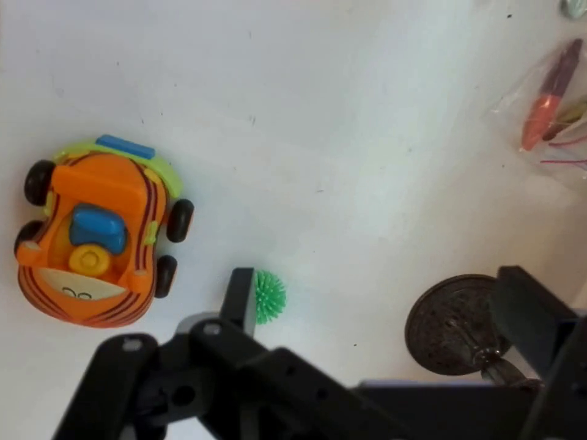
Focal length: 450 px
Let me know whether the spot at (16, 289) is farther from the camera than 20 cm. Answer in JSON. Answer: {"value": true}
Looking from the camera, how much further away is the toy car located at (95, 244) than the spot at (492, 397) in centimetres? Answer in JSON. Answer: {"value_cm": 16.2}
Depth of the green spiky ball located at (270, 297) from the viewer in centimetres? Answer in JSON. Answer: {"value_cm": 29.6}
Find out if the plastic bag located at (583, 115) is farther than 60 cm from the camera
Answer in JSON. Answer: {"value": false}
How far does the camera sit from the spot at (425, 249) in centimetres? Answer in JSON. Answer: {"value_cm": 33.3}
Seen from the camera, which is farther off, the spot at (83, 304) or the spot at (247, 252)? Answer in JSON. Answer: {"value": "spot at (247, 252)"}
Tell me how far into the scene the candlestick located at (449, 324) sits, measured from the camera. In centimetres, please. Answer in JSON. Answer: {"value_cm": 34.9}
